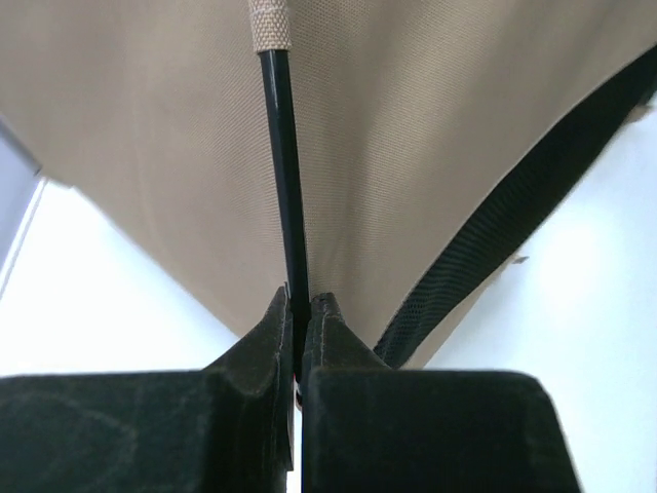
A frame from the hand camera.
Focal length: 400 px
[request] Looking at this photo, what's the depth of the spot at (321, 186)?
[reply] 0.134 metres.
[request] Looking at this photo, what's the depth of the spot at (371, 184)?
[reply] 0.149 metres.
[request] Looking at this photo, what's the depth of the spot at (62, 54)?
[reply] 0.187 metres.
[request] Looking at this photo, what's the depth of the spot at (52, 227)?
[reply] 0.497 metres.
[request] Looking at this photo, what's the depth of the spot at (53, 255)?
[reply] 0.488 metres.
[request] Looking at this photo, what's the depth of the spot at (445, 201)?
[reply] 0.179 metres.
